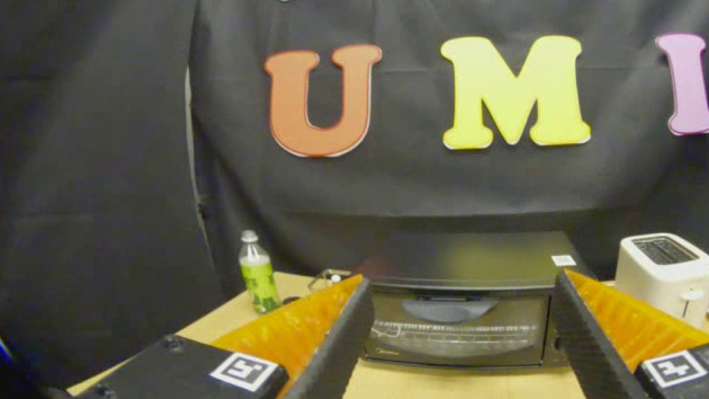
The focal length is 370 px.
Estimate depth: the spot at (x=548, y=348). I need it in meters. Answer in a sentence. The depth of the spot at (x=548, y=348) is 0.405 m.
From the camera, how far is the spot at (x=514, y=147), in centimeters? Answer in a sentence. The depth of the spot at (x=514, y=147) is 75.5 cm.
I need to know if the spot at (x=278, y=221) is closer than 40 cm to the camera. no
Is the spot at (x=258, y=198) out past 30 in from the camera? yes
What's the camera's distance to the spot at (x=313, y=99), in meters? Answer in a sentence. Measured from the camera, the spot at (x=313, y=99) is 0.895 m away.
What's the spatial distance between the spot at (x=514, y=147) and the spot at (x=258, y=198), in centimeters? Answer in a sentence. Going straight from the spot at (x=514, y=147) to the spot at (x=258, y=198) covers 66.0 cm.
